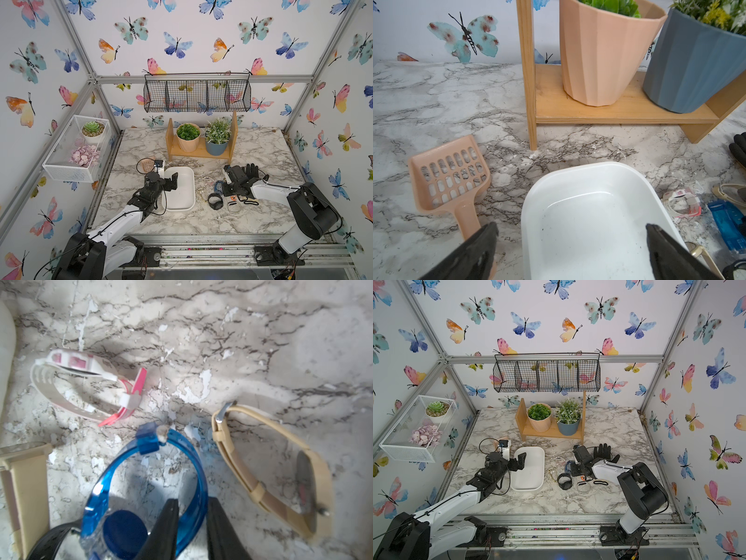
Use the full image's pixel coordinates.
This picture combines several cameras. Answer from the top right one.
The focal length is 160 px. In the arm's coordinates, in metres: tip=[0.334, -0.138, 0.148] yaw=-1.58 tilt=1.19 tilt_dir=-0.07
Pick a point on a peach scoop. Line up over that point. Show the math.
Peach scoop: at (450, 174)
Going straight down, the gripper lands at: (555, 261)
Offset right in the image ≈ -0.167 m
Offset up in the image ≈ 0.099 m
Image right, in the arm's axes = (cos(yaw), sin(yaw)) = (cos(-1.58), sin(-1.58)) = (-0.009, -1.000)
Image up, in the arm's axes = (-sin(yaw), cos(yaw)) = (1.000, -0.009)
Move = offset right × image right + offset up × image up = -0.167 × (-0.009, -1.000) + 0.099 × (1.000, -0.009) = (0.101, 0.166) m
New position = tip + move = (0.334, -0.138) + (0.101, 0.166) = (0.435, 0.028) m
Length of the move = √(0.101² + 0.166²) = 0.194 m
Already lined up (within 0.02 m)? 0.194 ≥ 0.02, so no
